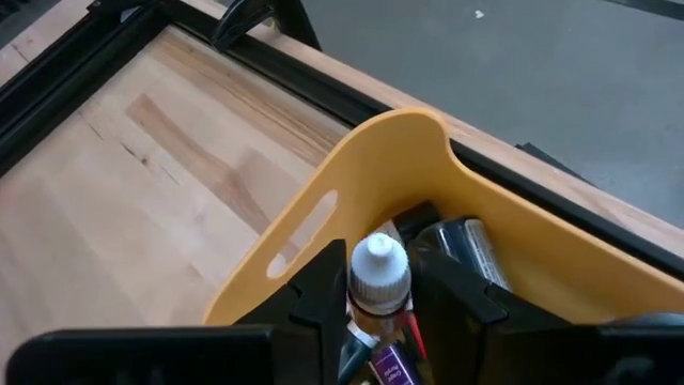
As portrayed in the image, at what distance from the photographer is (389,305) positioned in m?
0.091

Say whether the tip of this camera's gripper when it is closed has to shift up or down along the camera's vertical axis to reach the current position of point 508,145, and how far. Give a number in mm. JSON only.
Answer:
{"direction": "up", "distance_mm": 48}

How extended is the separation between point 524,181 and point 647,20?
1.536 metres

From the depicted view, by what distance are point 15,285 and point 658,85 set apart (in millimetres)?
1581

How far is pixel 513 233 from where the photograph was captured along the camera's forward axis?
164mm

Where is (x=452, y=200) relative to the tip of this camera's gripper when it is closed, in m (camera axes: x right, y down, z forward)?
(0.043, -0.015, 0.066)

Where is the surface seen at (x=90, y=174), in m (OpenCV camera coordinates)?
(-0.213, -0.016, 0.283)

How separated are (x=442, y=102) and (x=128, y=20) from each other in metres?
1.102

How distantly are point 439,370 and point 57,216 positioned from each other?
0.319 metres

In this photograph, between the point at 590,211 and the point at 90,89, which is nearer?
the point at 590,211

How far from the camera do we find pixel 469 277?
76mm

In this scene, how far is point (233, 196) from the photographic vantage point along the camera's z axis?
0.244m

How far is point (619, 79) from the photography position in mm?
1150

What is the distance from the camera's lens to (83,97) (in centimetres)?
32.2

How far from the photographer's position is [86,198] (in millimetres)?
274

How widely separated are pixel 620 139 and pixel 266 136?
1.230m

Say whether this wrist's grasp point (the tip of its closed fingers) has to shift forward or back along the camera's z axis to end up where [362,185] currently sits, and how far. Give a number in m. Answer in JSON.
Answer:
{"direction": "forward", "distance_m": 0.055}

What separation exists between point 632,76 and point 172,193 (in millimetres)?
1454

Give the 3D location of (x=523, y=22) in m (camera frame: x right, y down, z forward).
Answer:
(0.681, -0.664, 1.329)

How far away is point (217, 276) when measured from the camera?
0.221 metres

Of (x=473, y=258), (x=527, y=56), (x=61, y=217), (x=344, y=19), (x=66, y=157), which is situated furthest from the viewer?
(x=344, y=19)

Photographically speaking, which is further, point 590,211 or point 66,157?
point 66,157

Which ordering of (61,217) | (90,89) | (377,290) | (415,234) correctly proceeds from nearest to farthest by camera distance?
(377,290)
(415,234)
(61,217)
(90,89)

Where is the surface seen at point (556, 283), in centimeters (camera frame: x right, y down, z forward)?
(10.2, 4.4, 16.8)

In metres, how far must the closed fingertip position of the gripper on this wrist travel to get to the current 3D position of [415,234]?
0.079

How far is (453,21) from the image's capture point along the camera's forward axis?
1.406 m

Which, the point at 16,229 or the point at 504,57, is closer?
the point at 16,229
